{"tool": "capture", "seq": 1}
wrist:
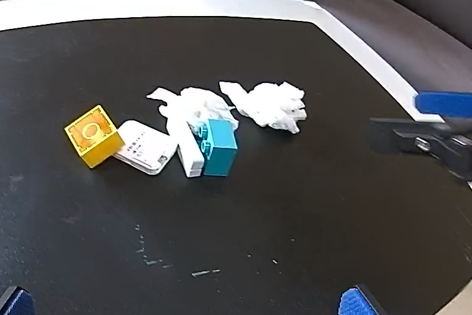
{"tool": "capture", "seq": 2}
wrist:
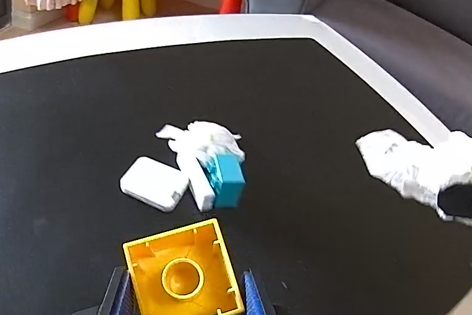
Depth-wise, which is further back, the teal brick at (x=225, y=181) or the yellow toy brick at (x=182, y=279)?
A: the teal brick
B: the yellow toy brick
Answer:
A: the teal brick
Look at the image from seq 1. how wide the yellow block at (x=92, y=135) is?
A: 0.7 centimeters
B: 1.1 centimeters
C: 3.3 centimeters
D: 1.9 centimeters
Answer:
C: 3.3 centimeters
